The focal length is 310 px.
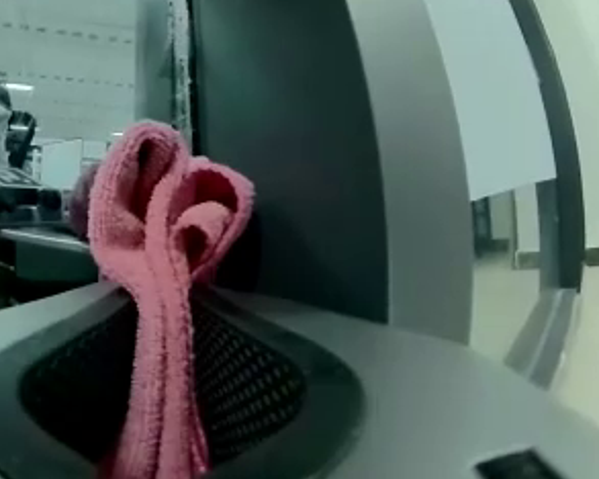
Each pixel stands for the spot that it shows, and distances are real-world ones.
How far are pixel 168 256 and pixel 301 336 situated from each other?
0.158ft

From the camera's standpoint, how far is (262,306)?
0.100 m

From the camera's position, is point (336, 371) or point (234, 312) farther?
point (234, 312)

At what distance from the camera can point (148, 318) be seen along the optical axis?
3.69 inches

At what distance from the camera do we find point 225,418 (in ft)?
0.317

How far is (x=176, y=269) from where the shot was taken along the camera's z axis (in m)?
0.100

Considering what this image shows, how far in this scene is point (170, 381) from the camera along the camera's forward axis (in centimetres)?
9.8

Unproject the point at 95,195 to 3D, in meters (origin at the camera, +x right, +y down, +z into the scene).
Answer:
(-0.065, -0.011, 0.086)

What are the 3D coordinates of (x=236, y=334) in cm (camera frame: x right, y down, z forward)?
(-1.6, 2.6, 8.8)

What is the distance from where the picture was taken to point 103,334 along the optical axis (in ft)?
0.253

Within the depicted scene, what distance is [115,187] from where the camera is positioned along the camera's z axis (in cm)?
8.8

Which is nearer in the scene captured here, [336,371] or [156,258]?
[336,371]

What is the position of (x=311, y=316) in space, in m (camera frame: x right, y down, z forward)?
(0.004, 0.022, 0.096)

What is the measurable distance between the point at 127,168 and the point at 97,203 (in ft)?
0.052

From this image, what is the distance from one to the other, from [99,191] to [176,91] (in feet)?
0.276

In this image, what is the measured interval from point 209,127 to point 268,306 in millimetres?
87

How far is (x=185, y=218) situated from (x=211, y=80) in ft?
0.249

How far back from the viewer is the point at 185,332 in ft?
0.332

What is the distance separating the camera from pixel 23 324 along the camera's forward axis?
0.059 metres

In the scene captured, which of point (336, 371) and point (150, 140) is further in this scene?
point (150, 140)

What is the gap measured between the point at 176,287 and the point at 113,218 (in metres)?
0.031
